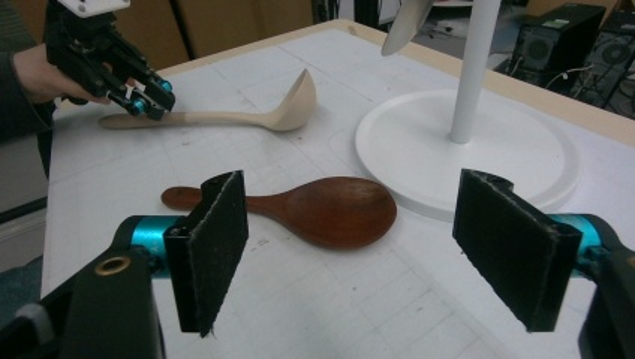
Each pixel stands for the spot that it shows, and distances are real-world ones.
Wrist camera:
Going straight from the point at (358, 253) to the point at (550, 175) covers 18 cm.
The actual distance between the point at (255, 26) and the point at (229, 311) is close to 191 cm.
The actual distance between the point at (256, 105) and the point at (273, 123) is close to 7 cm.
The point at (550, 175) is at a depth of 28 cm.
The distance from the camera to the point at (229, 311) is 22 cm.
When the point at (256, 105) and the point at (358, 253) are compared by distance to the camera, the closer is the point at (358, 253).
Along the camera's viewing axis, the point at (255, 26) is 185 cm out.
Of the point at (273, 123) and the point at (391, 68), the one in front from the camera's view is the point at (273, 123).
